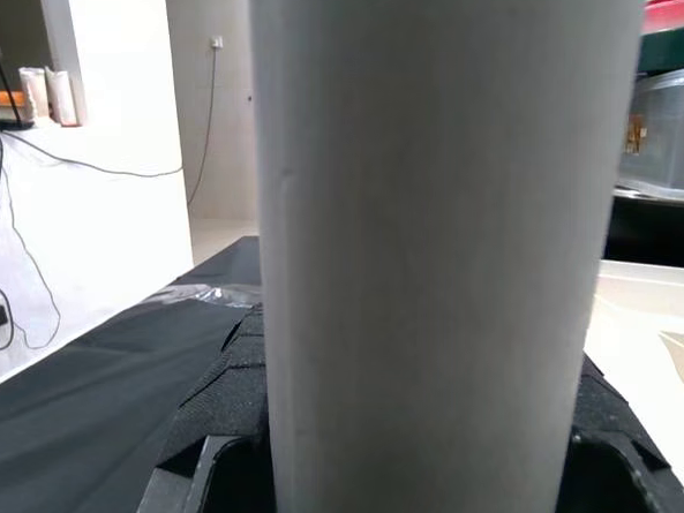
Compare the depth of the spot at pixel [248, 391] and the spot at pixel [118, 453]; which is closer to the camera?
The spot at pixel [248, 391]
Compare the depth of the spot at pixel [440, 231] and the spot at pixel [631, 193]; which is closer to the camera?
The spot at pixel [440, 231]
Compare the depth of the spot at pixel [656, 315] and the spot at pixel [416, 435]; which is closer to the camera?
The spot at pixel [416, 435]
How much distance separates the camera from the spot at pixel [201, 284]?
52.8 centimeters
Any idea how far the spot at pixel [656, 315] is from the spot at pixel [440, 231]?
47.5 centimeters
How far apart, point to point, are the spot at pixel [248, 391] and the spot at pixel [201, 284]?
48.2 centimeters
